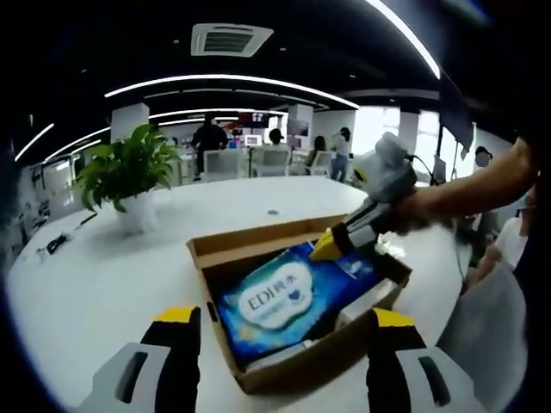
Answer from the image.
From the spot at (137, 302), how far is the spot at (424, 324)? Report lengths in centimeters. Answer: ~53.4 cm.
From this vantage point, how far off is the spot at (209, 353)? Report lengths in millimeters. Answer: ~192 mm.
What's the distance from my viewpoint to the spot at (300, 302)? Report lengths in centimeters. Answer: ~22.2 cm.
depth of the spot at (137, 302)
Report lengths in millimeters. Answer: ~234 mm.
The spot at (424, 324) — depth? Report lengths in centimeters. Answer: ~22.7 cm.
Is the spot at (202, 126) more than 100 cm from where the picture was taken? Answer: Yes.
